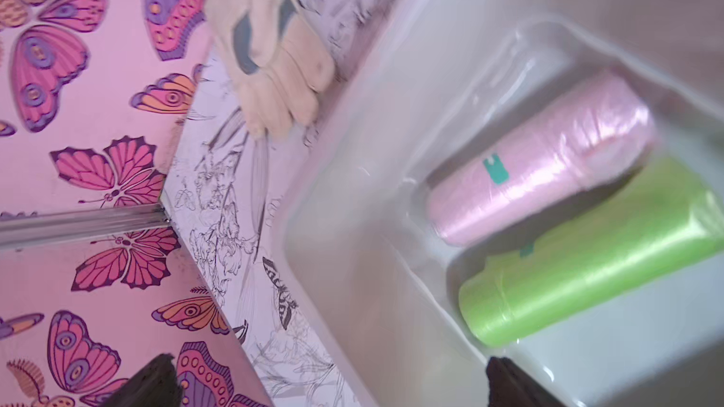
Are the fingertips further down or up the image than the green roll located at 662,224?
Down

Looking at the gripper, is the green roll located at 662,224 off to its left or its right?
Right

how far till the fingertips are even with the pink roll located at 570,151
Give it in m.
0.111 metres

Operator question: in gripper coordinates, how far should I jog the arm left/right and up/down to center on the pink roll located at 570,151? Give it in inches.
5.3 inches right and 1.0 inches up

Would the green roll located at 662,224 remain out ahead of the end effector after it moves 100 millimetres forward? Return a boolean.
False

